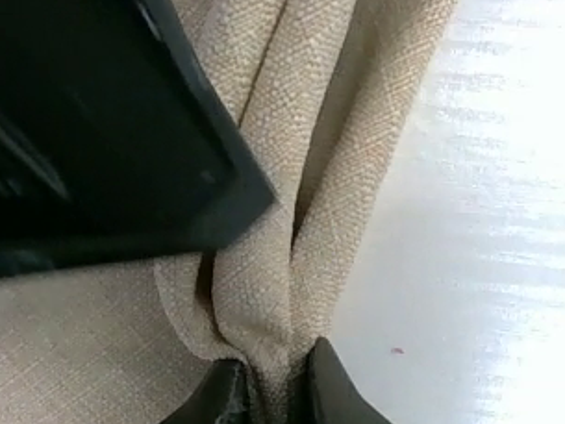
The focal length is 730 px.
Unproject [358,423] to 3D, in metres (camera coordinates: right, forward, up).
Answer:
(0.011, 0.100, -0.030)

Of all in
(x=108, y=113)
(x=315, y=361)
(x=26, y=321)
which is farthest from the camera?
(x=26, y=321)

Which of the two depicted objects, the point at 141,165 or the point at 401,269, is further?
the point at 401,269

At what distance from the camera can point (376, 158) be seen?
0.141 m

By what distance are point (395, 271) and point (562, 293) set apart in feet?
0.109

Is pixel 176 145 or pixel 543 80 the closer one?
pixel 176 145

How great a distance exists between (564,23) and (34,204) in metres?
0.107

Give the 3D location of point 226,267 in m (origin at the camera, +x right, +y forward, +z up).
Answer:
(-0.010, 0.132, -0.010)

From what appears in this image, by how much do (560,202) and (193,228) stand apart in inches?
3.13

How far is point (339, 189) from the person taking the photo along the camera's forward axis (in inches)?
5.58

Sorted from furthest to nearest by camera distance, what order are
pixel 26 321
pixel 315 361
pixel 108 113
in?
1. pixel 26 321
2. pixel 315 361
3. pixel 108 113

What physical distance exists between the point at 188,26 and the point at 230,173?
0.215 feet

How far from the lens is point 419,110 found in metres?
0.147

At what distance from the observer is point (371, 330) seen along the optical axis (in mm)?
150

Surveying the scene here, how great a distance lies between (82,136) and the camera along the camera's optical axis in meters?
0.084

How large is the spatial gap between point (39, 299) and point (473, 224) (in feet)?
0.311

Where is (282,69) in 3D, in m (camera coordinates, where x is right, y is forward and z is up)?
(0.000, 0.143, 0.027)

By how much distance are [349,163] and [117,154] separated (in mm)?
62

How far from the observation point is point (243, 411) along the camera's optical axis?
11.3 cm

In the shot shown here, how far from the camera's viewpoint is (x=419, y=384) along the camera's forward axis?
148mm

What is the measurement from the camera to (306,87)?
0.465 feet

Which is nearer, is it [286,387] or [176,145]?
[176,145]

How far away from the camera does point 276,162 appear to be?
0.464 feet
